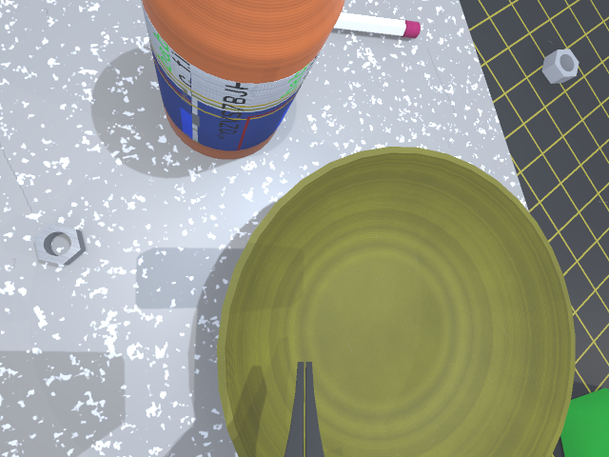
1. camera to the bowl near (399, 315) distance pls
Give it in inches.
approx. 8.1 in
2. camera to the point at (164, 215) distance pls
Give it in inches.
approx. 7.1 in
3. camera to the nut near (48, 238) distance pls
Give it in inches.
approx. 6.3 in
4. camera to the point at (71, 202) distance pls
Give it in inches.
approx. 6.7 in
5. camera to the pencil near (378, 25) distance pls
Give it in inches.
approx. 8.5 in
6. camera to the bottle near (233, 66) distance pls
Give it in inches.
approx. 4.1 in
